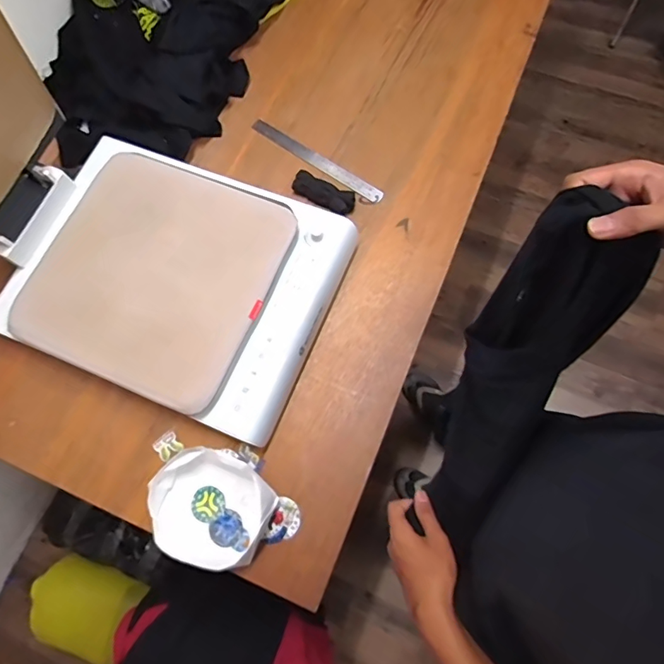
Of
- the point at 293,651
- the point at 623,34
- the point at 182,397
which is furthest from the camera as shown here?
the point at 623,34

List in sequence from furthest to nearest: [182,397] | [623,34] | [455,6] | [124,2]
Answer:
[623,34]
[455,6]
[124,2]
[182,397]

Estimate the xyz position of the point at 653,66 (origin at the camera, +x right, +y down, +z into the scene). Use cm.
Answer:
(132.9, -109.7, 195.8)

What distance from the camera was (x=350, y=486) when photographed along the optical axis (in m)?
0.806

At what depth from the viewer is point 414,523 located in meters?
0.588

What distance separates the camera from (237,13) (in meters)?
0.968

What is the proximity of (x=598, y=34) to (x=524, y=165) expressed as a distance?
72.0cm

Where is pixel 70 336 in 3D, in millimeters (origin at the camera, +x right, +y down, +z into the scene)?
(-421, 8, 762)

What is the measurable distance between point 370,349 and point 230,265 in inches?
11.26

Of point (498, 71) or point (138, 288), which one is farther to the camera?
point (498, 71)

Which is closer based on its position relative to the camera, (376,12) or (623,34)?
(376,12)

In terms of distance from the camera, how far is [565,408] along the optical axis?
1.564m

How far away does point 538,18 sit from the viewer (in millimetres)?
1044

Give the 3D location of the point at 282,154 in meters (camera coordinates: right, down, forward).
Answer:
(-0.103, -0.369, 0.984)

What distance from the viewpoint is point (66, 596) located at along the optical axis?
1.365 metres

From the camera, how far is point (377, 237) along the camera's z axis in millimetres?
927

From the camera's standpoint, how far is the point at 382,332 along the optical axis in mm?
867

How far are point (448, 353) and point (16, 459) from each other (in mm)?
1297

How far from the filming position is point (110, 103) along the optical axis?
0.964 m

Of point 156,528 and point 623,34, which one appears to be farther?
point 623,34

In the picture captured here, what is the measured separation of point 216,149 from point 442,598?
91.1cm

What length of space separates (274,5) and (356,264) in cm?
67.1

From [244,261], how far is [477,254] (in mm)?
1171
